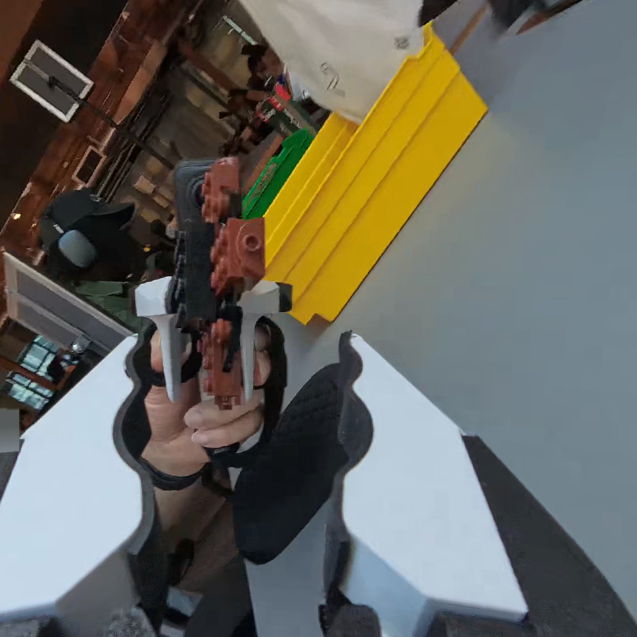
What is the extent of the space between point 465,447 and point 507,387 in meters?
0.197

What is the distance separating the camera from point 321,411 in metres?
0.383

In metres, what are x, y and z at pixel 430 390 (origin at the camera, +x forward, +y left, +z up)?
(0.322, -0.073, -0.054)

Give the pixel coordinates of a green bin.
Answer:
[276,173]

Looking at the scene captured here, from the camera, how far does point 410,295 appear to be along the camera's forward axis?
0.421m

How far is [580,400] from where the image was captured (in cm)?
23.4

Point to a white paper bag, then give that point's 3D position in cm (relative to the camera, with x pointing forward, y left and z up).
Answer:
[339,28], at (49.2, -1.3, 27.8)

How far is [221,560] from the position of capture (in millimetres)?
1864

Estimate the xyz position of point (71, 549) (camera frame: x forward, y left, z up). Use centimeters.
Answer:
(6.0, 3.8, -3.6)

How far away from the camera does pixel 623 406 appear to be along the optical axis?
0.217 m

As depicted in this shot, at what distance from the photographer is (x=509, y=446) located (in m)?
0.246

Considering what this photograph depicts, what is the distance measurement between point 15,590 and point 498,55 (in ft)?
2.186

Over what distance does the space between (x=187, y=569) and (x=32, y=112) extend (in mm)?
4577

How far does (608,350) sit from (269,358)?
0.173 m

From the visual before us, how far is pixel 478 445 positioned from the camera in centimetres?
9.2

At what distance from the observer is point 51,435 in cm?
8.1
